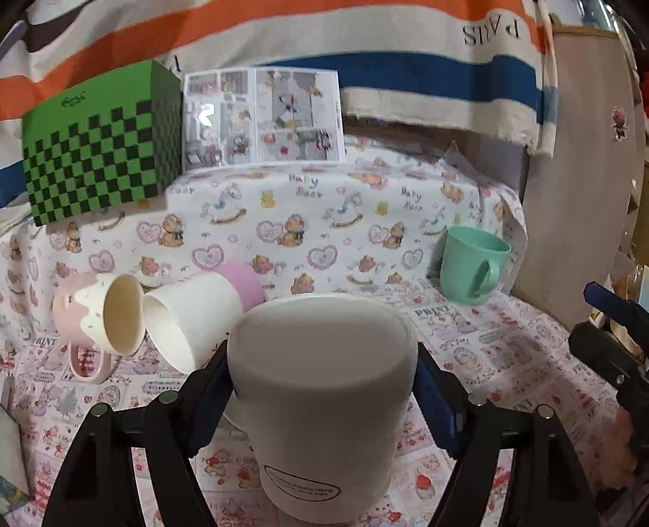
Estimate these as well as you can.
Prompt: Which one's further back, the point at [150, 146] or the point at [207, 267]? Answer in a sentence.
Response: That would be the point at [207, 267].

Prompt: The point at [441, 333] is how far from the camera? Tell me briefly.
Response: 269mm from the camera.

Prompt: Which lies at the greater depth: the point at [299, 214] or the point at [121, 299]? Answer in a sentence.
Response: That's the point at [299, 214].

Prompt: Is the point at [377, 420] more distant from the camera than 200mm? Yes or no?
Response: No

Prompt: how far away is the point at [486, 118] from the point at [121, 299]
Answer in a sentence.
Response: I'd say 483mm.

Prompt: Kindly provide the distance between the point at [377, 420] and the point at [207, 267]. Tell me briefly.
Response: Somewhere around 251mm.

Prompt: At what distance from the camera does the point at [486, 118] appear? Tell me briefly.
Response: Looks like 270mm.

